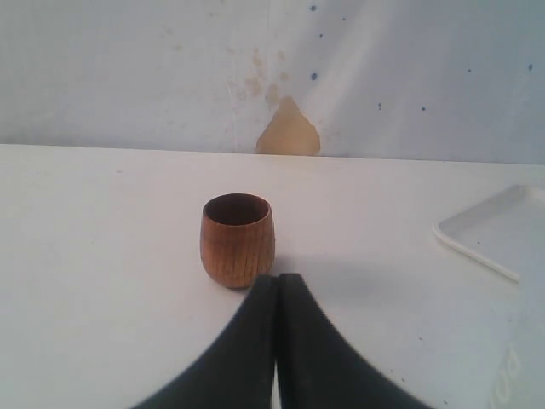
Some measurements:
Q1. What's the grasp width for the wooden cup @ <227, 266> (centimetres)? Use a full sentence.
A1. The width across the wooden cup @ <227, 266> works out to 7.0 centimetres.

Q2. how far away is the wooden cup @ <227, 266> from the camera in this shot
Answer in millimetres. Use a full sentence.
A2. The distance from the camera to the wooden cup @ <227, 266> is 385 millimetres.

